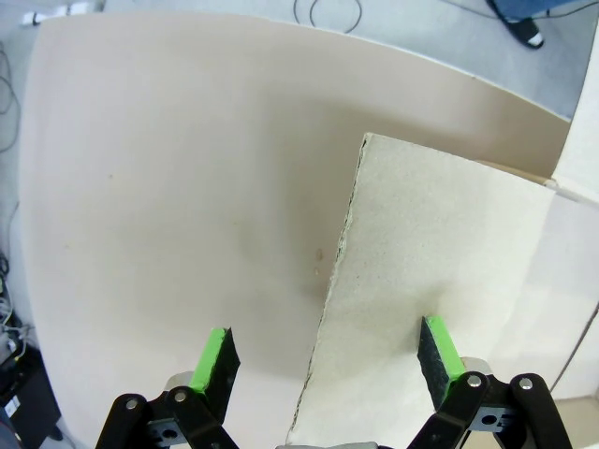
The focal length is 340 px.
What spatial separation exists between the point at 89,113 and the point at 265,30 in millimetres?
166

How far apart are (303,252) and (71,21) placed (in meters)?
0.30

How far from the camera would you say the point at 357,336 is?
154mm

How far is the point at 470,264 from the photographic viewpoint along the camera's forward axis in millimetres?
151

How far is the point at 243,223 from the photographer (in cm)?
26.7

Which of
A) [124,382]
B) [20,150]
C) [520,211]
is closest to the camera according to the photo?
[520,211]

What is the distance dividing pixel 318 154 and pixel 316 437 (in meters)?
0.20

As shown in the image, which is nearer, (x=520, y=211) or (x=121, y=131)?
(x=520, y=211)

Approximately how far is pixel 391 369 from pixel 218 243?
0.17 meters

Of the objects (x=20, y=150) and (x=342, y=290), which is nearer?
(x=342, y=290)

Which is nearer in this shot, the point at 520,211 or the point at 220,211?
the point at 520,211

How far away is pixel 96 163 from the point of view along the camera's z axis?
0.845 ft

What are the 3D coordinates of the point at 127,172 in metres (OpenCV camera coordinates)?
(-0.145, -0.048, 0.259)

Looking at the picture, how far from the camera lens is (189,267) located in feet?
0.92

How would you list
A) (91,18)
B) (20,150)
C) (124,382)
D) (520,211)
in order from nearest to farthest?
(520,211) → (91,18) → (20,150) → (124,382)

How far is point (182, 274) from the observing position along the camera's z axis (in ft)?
0.93

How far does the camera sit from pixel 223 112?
9.55 inches

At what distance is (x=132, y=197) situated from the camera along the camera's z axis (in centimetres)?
26.5

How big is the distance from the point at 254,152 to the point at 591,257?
1.138ft

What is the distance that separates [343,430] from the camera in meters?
0.18

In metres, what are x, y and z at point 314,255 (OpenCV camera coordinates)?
(0.012, 0.021, 0.272)

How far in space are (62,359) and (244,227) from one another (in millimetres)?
309

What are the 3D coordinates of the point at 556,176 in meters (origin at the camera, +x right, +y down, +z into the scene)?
(0.139, -0.029, 0.146)
